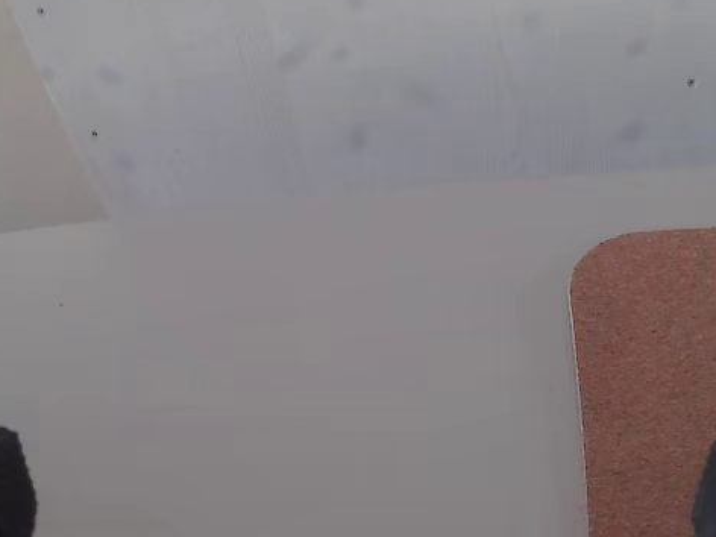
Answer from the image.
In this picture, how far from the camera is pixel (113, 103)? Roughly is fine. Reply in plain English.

The photo places pixel (113, 103) at a depth of 75 cm.

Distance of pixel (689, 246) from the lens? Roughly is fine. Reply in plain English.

Relative to the camera, pixel (689, 246) sits at a depth of 37 cm.

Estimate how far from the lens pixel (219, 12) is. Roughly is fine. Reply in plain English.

Pixel (219, 12) has a depth from the camera of 67 cm.

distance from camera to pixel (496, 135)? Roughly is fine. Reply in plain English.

In camera coordinates, pixel (496, 135) has a depth of 75 cm.

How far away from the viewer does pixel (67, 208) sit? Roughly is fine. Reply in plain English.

Relative to the camera, pixel (67, 208) sits at a depth of 179 cm.

